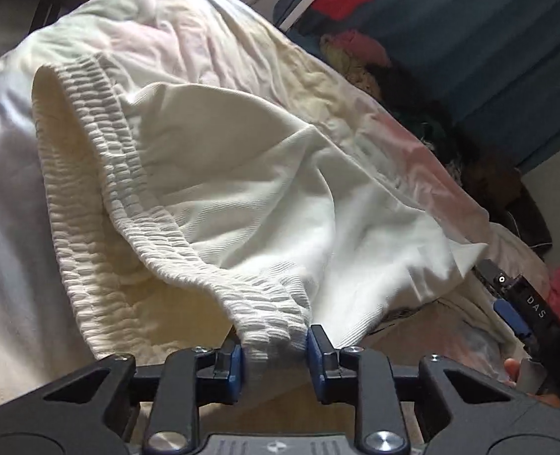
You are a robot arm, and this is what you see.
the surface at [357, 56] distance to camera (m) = 1.46
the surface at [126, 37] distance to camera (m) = 0.42
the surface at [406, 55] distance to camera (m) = 1.60
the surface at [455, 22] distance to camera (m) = 1.43
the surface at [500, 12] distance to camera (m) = 1.33
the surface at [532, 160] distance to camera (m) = 1.94
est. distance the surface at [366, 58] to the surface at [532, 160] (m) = 1.37
